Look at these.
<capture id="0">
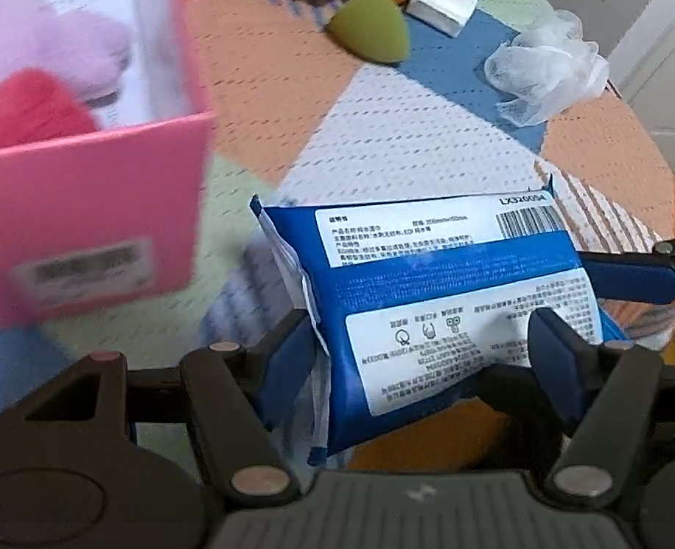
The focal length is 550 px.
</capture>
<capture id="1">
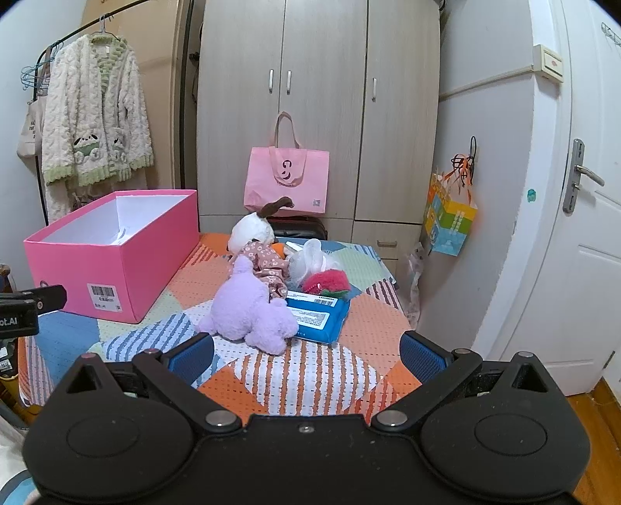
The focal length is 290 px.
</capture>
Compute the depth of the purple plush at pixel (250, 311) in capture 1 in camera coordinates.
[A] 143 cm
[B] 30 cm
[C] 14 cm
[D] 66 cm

B

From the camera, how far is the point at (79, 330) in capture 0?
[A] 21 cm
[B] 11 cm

A

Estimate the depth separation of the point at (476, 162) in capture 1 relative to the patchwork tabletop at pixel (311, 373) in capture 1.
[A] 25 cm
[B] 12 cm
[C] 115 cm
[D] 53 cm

D

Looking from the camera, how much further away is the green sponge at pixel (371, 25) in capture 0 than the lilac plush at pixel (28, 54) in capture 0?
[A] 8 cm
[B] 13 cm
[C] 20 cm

A

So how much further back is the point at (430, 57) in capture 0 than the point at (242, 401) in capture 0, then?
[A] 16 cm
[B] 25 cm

B

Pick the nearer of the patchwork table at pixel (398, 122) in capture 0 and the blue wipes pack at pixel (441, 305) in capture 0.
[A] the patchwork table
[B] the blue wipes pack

B

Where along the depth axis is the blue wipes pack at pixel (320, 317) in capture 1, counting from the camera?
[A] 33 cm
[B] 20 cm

A

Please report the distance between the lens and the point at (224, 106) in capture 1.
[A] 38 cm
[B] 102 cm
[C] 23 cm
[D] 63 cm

B

